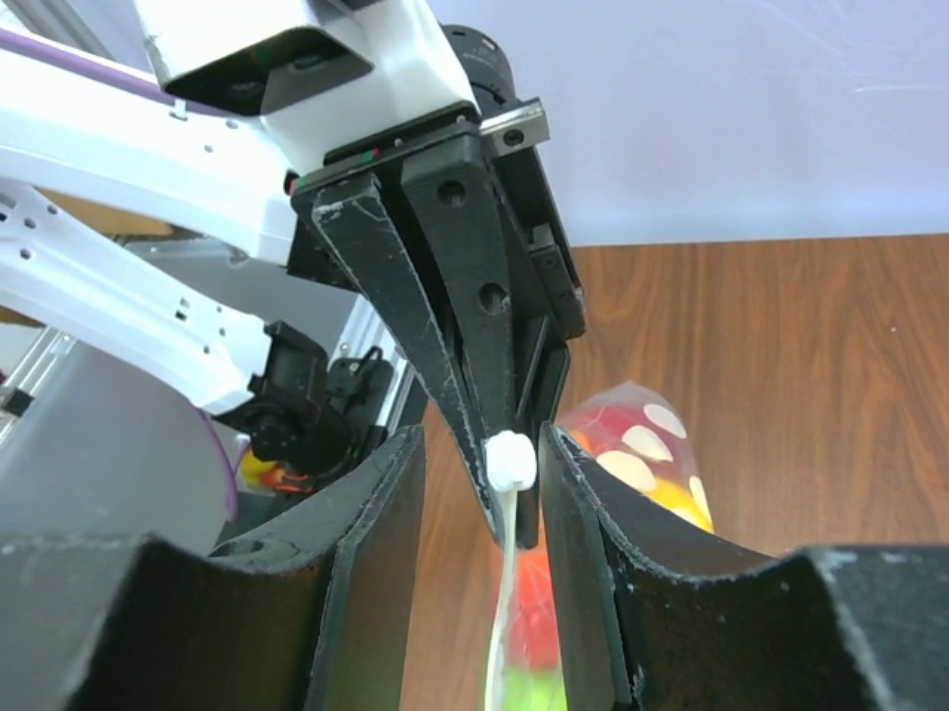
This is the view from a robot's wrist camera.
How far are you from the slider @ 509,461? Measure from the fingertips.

2.5 centimeters away.

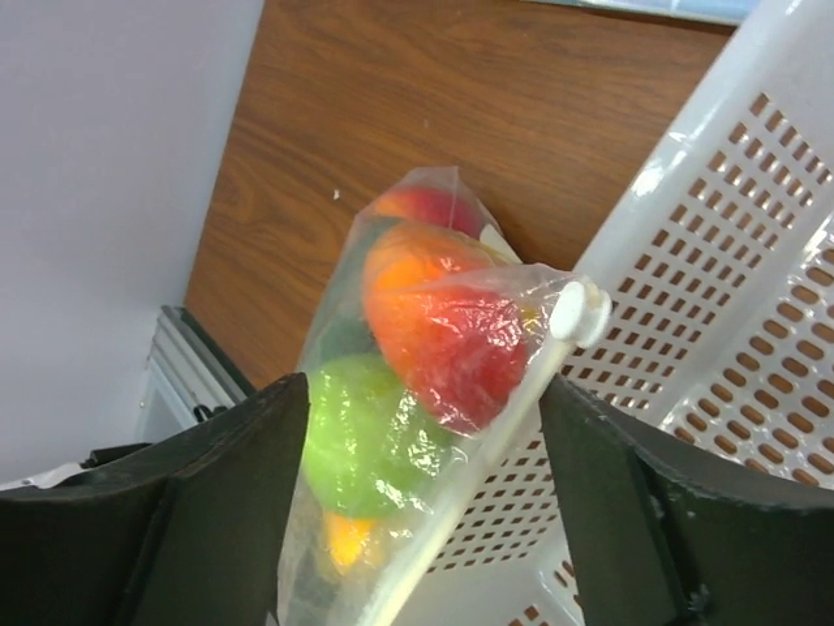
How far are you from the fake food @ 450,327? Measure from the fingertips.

3.7 centimeters away.

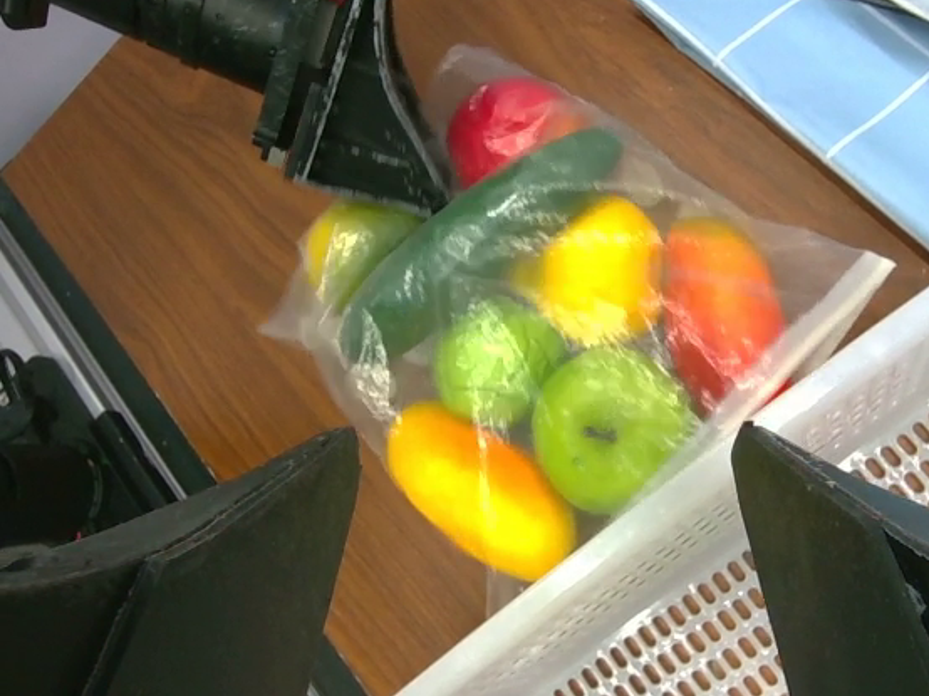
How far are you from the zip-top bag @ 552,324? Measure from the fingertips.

15.9 centimeters away.

